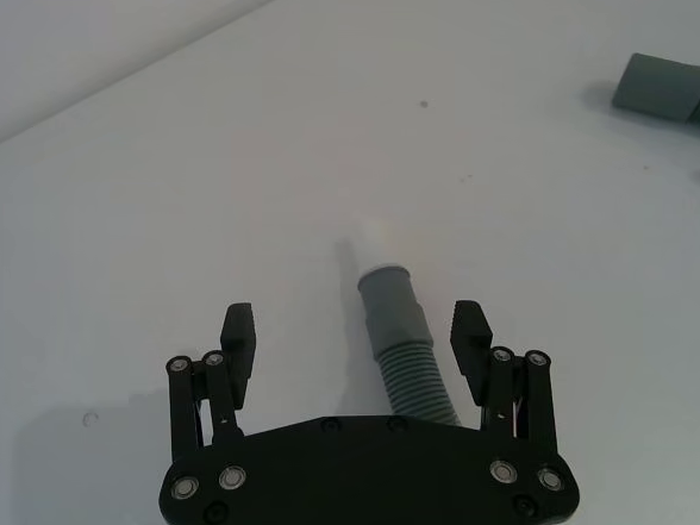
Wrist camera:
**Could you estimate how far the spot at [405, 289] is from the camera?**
I'd say 22.5 cm.

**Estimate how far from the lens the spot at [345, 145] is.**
Roughly 31.2 cm.

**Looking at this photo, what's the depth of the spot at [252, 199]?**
It's about 29.0 cm away.

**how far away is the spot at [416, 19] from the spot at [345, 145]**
Roughly 15.2 cm.

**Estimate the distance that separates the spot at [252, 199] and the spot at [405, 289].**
I'd say 12.1 cm.

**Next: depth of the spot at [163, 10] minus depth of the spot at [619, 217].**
7.4 cm more distance.

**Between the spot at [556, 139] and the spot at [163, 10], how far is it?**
I get 30.9 cm.

